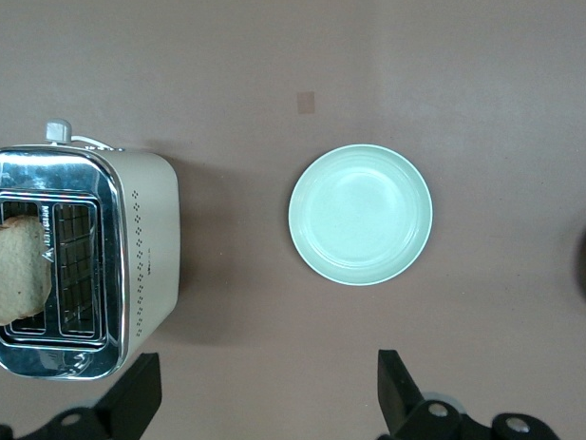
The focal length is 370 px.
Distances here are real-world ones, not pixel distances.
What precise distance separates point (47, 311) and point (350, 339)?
0.40 metres

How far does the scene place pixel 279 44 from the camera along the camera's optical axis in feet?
1.65

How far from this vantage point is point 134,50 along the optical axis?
1.675 feet

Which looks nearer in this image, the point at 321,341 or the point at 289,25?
the point at 289,25

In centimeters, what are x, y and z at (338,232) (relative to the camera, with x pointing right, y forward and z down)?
(6.6, 53.1, 1.8)

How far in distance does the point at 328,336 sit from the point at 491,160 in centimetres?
35.2

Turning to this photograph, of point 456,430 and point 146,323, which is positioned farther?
point 146,323

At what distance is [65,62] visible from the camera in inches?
20.33

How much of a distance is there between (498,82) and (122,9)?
1.724 feet

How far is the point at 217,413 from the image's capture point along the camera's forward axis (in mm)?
594

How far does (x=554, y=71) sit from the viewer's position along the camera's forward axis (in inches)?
19.46

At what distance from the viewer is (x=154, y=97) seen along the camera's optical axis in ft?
1.70

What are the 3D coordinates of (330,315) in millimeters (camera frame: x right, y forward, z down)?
(58, 560, 145)

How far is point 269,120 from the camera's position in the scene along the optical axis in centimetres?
51.9

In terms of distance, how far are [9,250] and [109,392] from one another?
1.037 feet

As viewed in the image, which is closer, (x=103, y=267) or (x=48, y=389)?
(x=103, y=267)

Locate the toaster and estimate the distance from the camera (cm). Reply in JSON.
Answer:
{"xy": [143, 245], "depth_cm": 41.2}

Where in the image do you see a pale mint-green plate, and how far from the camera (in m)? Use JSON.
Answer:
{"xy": [359, 214], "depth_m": 0.527}

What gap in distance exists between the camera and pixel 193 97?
0.52m
